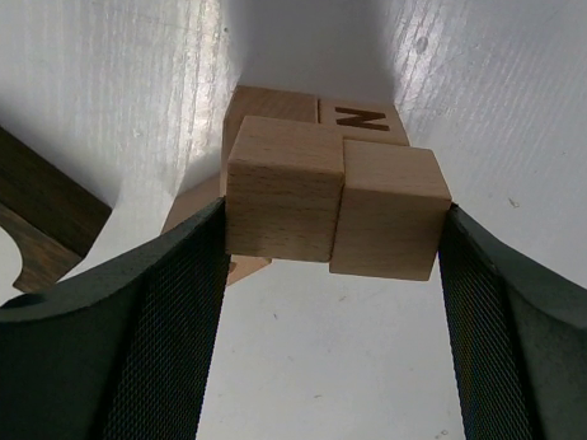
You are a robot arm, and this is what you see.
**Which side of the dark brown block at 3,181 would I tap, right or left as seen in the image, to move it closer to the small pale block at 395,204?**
left

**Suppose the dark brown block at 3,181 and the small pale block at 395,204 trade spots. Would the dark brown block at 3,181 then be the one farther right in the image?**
yes

